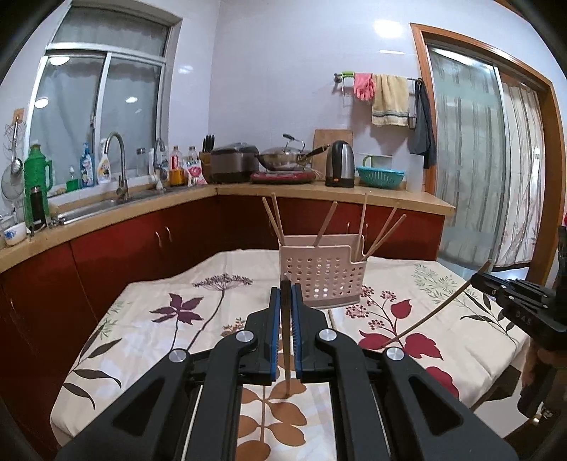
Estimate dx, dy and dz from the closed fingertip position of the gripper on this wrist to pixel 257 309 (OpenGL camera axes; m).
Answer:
(-0.059, -0.119, -0.324)

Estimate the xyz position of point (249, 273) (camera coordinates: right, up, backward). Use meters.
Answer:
(-0.105, -0.104, -0.633)

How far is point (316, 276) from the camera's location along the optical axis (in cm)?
42.7

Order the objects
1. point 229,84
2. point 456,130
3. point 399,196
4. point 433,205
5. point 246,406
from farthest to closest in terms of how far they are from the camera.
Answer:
point 229,84
point 456,130
point 399,196
point 433,205
point 246,406

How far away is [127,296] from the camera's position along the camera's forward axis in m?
0.446

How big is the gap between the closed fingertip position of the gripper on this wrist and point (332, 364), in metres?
0.068

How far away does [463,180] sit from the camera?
1222mm

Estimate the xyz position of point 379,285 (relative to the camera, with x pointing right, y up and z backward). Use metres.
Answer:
(0.251, -0.125, -0.534)

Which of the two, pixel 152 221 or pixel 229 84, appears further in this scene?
pixel 229 84

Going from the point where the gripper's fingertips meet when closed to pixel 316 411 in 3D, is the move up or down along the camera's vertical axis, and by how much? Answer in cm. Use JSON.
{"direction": "down", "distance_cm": 20.1}

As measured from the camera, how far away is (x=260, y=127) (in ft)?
4.854

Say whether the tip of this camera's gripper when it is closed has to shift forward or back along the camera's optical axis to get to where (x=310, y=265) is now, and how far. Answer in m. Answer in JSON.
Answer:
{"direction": "forward", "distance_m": 0.287}

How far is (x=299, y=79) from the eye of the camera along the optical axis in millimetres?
1251

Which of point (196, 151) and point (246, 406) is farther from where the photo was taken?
point (196, 151)

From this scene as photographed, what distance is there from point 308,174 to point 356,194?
0.421m

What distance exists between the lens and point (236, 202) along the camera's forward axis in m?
1.077

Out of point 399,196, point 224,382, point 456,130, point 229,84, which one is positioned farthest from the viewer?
point 229,84

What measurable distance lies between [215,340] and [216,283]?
217mm

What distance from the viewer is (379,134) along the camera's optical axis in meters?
1.182

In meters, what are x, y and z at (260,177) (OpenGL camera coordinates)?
(-0.127, 0.317, -1.104)

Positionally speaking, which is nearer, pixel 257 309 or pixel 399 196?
pixel 257 309

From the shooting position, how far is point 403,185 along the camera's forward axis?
1147 millimetres

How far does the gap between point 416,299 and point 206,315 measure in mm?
497

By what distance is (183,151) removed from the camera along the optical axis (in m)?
1.275

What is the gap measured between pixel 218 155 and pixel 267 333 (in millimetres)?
1265

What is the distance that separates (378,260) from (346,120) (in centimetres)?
100.0

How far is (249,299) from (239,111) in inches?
61.76
